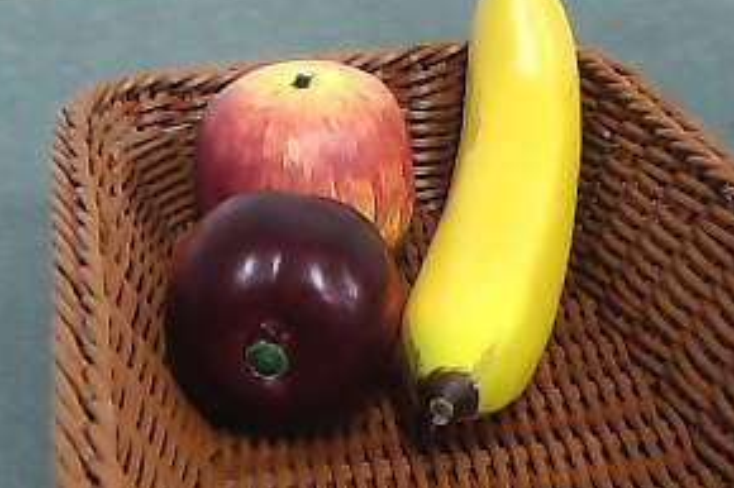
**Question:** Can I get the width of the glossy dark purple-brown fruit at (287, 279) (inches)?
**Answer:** approx. 2.4 in

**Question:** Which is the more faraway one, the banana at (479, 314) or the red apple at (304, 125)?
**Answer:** the red apple

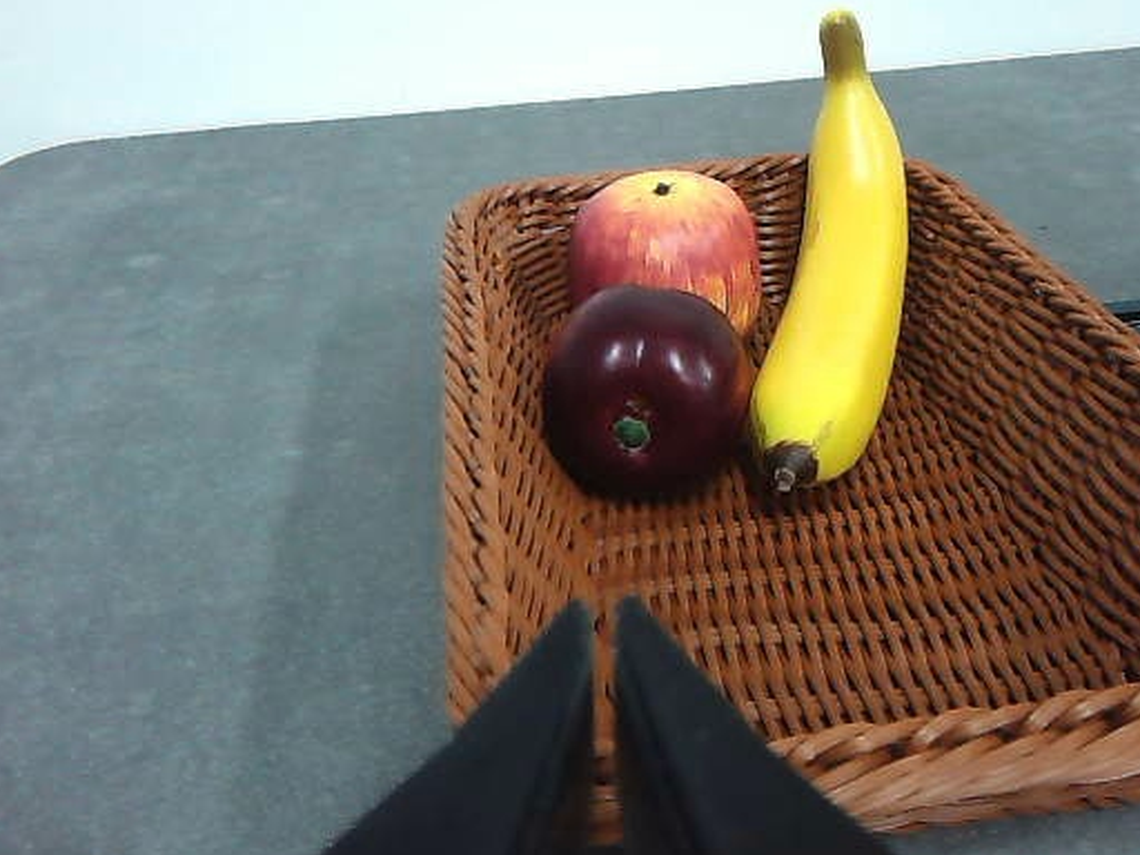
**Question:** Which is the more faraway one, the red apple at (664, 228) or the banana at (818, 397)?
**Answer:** the red apple

